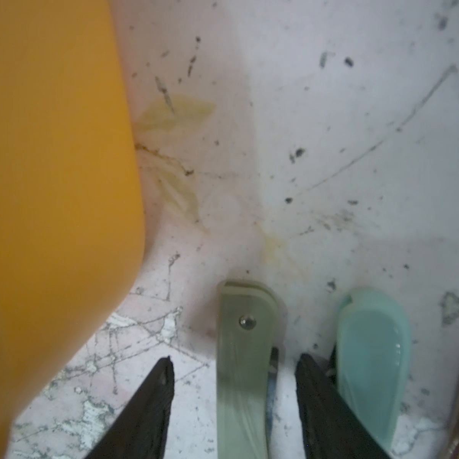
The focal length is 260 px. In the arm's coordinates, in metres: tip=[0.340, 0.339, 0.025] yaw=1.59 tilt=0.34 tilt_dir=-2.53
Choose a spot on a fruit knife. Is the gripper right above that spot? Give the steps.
Fruit knife: at (243, 378)
Going straight down, the gripper lands at: (233, 372)
Offset right in the picture ≈ 0.004 m
Offset up in the picture ≈ -0.001 m
Picture right, in the arm's axes = (cos(yaw), sin(yaw)) = (cos(1.59), sin(1.59)) = (-0.019, 1.000)
Picture up, in the arm's axes = (-sin(yaw), cos(yaw)) = (-1.000, -0.019)
Move = offset right × picture right + offset up × picture up = 0.004 × (-0.019, 1.000) + (-0.001) × (-1.000, -0.019) = (0.001, 0.004) m
Target = tip + move = (0.340, 0.339) + (0.001, 0.004) = (0.341, 0.343) m
Distance to move = √(0.001² + 0.004²) = 0.004 m
Lined up (within 0.02 m)? 0.004 < 0.02, so yes
